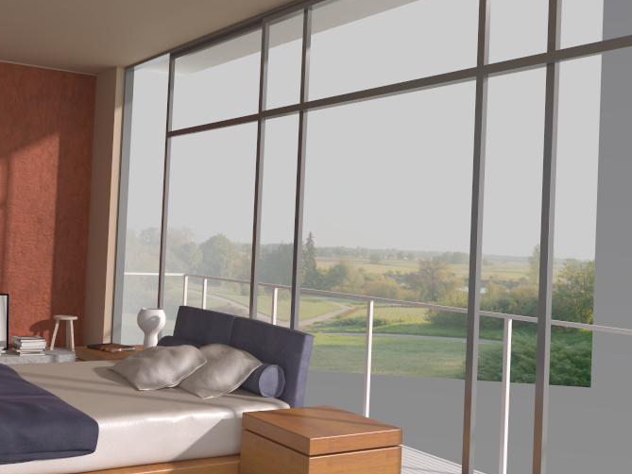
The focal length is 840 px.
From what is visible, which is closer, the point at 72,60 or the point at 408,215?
the point at 72,60

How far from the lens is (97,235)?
8.56 metres

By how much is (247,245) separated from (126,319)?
4.39 metres

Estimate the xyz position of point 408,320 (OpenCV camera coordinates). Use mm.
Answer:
(2719, 2456, 24888)

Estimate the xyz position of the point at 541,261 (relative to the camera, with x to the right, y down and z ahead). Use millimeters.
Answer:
(1073, 113, 4042)

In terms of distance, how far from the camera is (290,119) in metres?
25.2

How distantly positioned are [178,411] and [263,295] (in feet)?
68.7

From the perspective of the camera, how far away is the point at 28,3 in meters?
6.11

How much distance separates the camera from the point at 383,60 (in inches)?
985

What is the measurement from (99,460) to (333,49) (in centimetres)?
2220

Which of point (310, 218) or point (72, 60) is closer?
point (72, 60)

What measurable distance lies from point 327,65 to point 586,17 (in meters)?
7.63

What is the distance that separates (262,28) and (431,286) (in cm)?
1927

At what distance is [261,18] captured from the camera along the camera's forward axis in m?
6.22

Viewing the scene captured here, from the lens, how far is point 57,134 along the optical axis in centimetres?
857

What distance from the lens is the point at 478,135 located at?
4358mm

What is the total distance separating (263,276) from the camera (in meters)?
25.3

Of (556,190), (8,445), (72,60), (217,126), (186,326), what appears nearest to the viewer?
(8,445)

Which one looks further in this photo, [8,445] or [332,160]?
[332,160]

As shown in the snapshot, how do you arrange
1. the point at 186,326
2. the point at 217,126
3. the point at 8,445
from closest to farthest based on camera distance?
the point at 8,445
the point at 186,326
the point at 217,126

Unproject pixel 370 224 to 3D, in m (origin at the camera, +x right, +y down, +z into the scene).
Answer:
(1.62, -0.38, 25.01)

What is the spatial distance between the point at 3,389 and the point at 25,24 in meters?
3.48

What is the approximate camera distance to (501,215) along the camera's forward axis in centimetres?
2471
